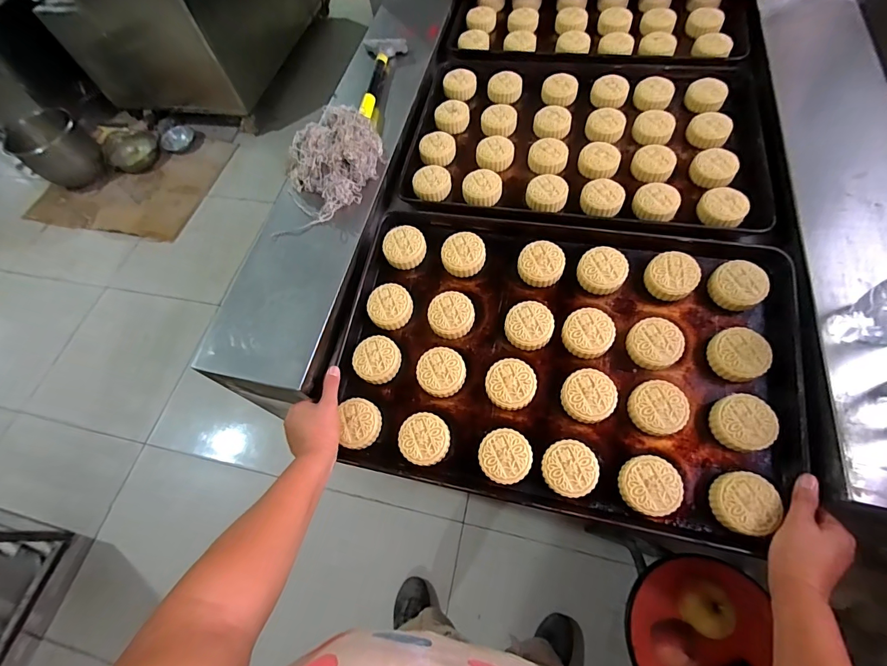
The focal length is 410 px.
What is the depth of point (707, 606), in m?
0.68
